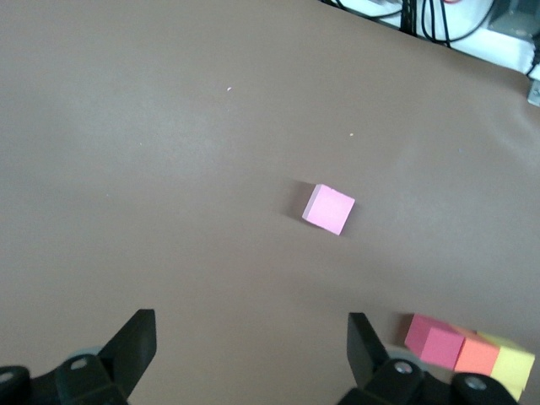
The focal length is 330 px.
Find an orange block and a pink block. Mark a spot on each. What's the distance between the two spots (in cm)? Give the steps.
Orange block: pixel (477, 358), depth: about 53.6 cm
Pink block: pixel (329, 207), depth: about 52.0 cm
Difference in the image plane: about 35.2 cm
Depth difference = 53.6 - 52.0 = 1.6 cm
Straight-line distance = sqrt(difference in the image plane^2 + depth difference^2) = sqrt(35.2^2 + 1.6^2) = 35.2 cm
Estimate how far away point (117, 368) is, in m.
0.116
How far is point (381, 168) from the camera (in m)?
0.579
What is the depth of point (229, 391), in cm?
59.5
